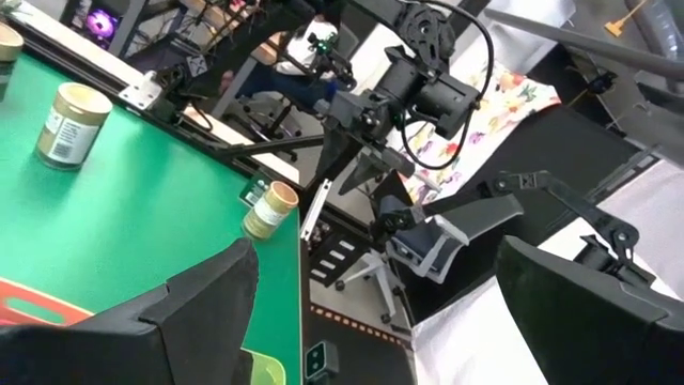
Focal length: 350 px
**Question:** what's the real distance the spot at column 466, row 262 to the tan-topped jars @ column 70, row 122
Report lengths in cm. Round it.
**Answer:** Roughly 234 cm.

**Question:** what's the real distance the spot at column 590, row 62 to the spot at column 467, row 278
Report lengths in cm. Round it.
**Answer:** Roughly 413 cm.

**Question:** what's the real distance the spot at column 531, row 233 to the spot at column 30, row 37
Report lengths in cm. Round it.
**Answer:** Roughly 237 cm.

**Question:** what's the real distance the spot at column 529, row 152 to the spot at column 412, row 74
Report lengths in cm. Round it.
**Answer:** Roughly 247 cm.

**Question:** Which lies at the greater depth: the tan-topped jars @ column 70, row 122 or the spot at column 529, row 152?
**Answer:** The spot at column 529, row 152.

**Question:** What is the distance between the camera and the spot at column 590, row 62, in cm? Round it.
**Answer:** Roughly 464 cm.

